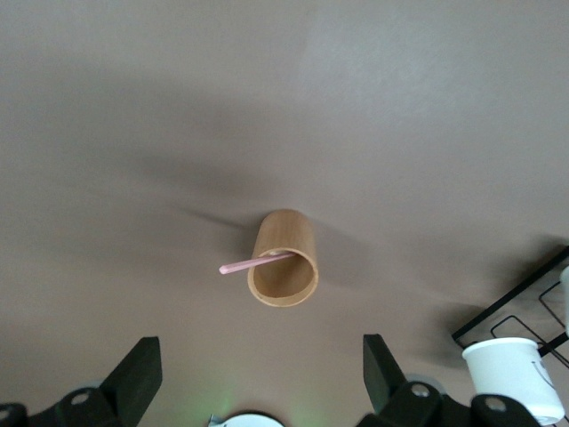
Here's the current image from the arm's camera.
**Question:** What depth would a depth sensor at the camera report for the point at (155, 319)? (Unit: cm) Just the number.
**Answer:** 58.0

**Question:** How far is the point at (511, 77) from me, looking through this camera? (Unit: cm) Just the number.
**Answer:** 41.8

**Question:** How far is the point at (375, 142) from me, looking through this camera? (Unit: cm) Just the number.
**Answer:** 45.6

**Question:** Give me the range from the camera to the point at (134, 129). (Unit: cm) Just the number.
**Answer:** 46.5

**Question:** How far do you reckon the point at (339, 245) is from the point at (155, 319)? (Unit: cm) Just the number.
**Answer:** 33.5

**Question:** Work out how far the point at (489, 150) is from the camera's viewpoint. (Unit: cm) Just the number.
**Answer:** 45.1

